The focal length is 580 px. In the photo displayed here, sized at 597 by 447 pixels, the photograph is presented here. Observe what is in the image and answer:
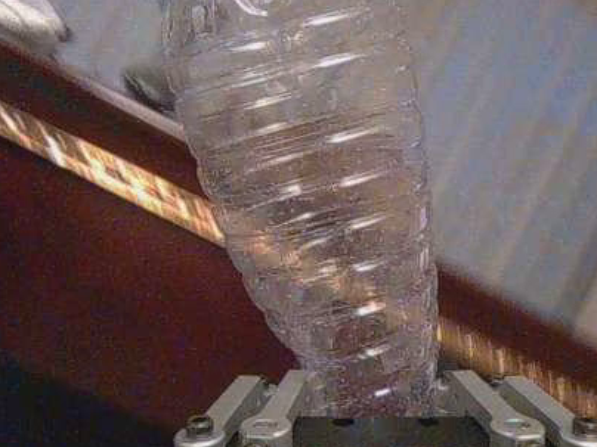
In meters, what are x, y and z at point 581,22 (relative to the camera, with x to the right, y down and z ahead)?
(1.245, -0.886, 2.454)

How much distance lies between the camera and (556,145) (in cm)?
248.7

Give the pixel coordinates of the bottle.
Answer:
[308, 171]

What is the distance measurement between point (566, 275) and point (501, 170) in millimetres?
560

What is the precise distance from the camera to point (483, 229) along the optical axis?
98.35 inches

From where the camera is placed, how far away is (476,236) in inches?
98.34

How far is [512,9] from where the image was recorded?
2.453m

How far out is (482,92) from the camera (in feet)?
8.110

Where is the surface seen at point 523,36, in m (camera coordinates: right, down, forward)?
(0.988, -0.823, 2.467)

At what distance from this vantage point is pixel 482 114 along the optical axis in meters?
2.476

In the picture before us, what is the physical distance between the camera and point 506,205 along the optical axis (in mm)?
2493

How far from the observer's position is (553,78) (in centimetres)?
247.8
